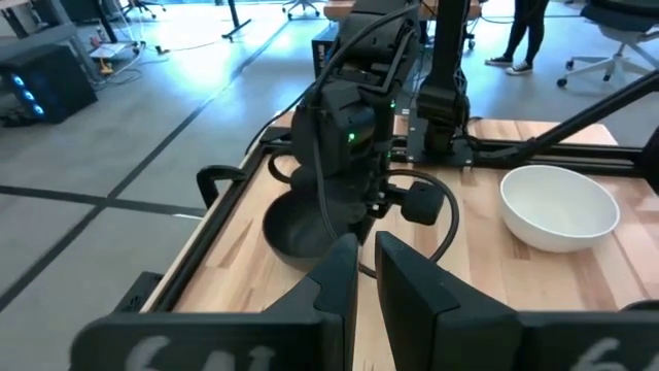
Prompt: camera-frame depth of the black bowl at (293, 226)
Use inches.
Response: 20.2

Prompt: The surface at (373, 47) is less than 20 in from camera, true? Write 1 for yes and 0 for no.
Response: 1

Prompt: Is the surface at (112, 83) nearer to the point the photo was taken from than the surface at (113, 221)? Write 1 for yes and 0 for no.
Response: 0

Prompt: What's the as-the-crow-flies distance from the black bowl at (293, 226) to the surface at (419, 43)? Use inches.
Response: 12.2

